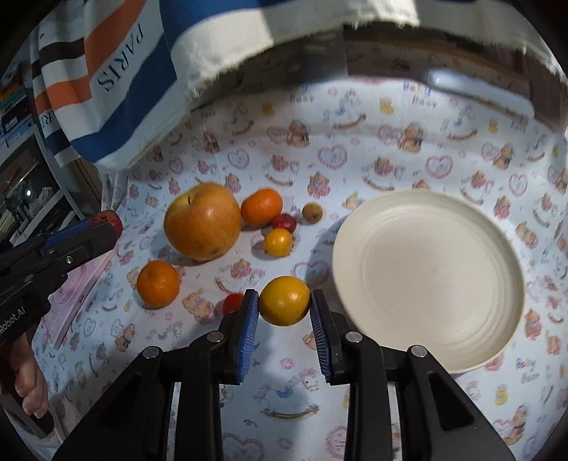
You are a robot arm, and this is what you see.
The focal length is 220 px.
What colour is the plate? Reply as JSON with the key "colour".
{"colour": "cream"}
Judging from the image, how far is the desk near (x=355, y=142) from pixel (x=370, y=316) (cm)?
18.3
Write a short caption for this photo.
Gripper over fruit on a patterned tablecloth
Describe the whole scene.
A black gripper reaches over a surface covered with a pale cloth printed with hearts and teddy bears, with a small round yellow-orange item at its tips. Several round, fruit-like items in orange, yellow, red and brown lie on the left, and an empty plate sits on the right. A striped cloth with lettering hangs at the top, and part of a hand and some shelving show at the left edge.
